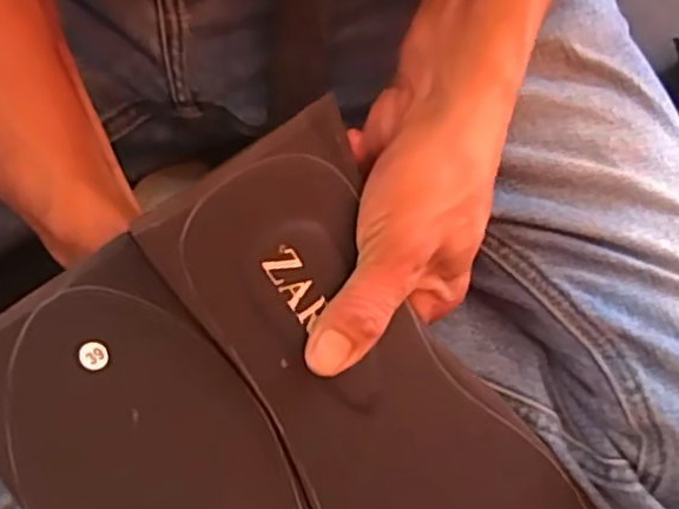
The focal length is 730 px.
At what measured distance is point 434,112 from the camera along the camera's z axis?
0.915ft

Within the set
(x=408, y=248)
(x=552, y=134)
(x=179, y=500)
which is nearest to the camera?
(x=408, y=248)

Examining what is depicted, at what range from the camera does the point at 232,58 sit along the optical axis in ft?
1.212

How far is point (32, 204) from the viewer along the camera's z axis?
0.294 m

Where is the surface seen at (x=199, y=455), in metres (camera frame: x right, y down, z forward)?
(-0.056, 0.082, 0.292)

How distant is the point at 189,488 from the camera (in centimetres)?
29.2

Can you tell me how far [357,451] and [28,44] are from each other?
201mm

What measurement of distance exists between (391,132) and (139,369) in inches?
5.37

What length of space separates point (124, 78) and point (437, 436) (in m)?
0.235

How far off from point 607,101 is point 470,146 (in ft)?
0.344

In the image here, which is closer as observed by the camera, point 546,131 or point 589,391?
point 589,391

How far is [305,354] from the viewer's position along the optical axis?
0.273 metres

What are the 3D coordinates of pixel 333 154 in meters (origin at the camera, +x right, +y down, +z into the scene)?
(-0.002, -0.035, 0.272)

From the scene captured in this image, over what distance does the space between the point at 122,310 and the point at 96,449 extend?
0.185ft

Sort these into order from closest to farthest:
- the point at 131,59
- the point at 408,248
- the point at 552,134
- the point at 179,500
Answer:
1. the point at 408,248
2. the point at 179,500
3. the point at 552,134
4. the point at 131,59

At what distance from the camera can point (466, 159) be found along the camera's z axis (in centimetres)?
26.8

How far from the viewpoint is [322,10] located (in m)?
0.351

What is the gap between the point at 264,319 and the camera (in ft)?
0.904

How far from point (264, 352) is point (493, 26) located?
149 mm

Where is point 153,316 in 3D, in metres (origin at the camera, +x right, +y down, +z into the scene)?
(-0.071, 0.025, 0.288)

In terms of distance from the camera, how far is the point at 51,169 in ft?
0.968

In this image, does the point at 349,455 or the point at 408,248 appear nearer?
the point at 408,248

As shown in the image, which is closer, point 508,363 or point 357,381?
point 357,381
